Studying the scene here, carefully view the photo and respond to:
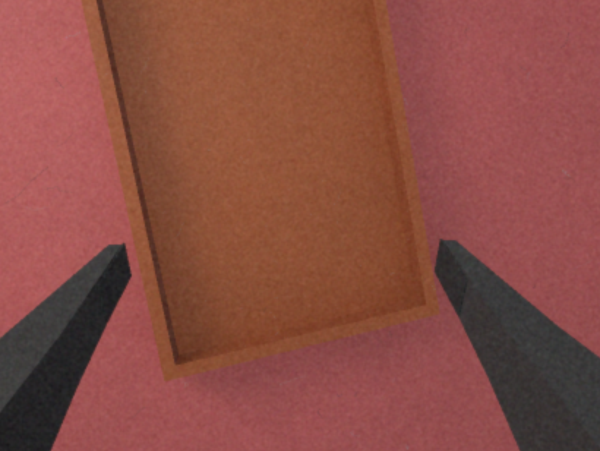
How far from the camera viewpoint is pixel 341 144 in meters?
0.248

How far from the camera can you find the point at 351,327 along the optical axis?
24.3 cm

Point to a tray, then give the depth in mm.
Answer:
[255, 122], 239 mm

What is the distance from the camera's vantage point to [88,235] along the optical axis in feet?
0.770

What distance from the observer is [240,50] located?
23.4cm

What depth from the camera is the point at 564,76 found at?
0.268 meters

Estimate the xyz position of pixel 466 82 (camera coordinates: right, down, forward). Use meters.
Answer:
(0.101, -0.087, 0.259)

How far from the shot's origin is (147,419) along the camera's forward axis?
0.817 feet

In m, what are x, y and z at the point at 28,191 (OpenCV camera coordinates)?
(-0.144, -0.019, 0.228)

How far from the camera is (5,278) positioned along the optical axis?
0.757ft

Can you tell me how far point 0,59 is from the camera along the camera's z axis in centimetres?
22.0
